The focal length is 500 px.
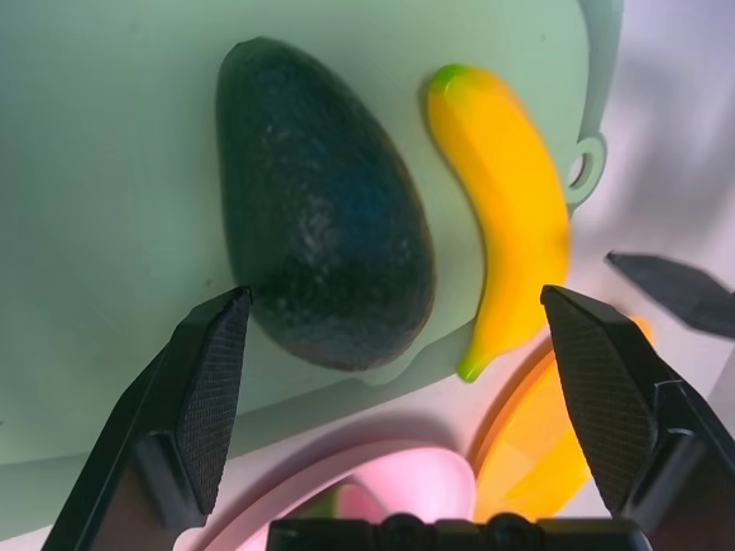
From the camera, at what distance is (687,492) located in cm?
7.9

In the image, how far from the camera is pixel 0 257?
0.119 metres

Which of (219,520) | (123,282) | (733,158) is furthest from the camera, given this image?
(733,158)

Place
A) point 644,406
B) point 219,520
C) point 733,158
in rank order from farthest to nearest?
point 733,158
point 219,520
point 644,406

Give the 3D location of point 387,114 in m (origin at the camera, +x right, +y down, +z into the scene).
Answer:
(0.007, -0.054, 0.165)

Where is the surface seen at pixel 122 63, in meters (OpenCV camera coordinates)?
(-0.058, -0.051, 0.116)

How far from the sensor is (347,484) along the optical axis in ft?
0.748

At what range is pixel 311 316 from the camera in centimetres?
12.6

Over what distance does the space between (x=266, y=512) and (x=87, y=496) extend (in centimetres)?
14.9

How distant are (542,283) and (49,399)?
0.191 metres

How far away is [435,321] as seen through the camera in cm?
22.6

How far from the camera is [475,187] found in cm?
19.7

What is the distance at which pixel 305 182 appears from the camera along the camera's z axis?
11.6 cm

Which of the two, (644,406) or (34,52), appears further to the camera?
(34,52)

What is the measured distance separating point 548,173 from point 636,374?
0.120 metres

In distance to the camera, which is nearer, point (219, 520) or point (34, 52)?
point (34, 52)

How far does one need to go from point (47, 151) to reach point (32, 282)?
34 millimetres

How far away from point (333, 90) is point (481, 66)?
0.079m

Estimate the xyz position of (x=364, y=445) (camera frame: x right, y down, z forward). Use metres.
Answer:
(-0.001, 0.080, 0.235)

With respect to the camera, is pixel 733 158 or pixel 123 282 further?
pixel 733 158

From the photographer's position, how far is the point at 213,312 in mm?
107

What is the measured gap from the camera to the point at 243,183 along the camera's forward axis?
0.123 m

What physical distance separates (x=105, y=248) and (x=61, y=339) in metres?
0.029
